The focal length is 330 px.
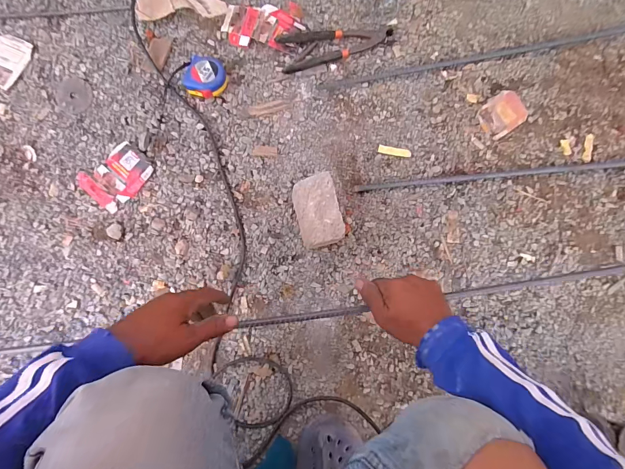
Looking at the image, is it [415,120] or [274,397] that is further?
[415,120]

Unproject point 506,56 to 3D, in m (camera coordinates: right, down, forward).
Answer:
(0.368, -0.338, 0.631)

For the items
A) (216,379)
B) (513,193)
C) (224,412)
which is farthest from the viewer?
(513,193)

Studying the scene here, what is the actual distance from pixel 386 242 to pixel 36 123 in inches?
26.25

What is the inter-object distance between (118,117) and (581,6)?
0.904m

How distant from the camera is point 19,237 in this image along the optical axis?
57.1 centimetres

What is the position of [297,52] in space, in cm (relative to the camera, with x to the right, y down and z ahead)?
(-2.8, -34.2, 62.7)

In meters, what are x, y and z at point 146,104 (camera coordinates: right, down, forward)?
(-0.304, -0.238, 0.610)

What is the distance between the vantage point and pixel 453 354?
1.177 ft

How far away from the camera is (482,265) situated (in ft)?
1.940

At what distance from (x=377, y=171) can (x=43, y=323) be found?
628mm

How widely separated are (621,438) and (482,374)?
1.103ft

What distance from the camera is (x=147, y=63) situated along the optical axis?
0.611 m

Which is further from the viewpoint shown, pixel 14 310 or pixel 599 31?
pixel 599 31

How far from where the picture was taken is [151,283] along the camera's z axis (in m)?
0.569

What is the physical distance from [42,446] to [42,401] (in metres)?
0.049

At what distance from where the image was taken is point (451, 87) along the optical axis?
24.75 inches

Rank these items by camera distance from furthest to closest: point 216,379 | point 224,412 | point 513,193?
point 513,193 → point 216,379 → point 224,412

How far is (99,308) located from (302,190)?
393mm

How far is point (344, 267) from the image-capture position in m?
0.578

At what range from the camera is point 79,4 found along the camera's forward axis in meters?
0.633

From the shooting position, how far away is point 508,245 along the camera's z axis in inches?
23.31

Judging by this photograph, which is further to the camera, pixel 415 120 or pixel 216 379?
pixel 415 120
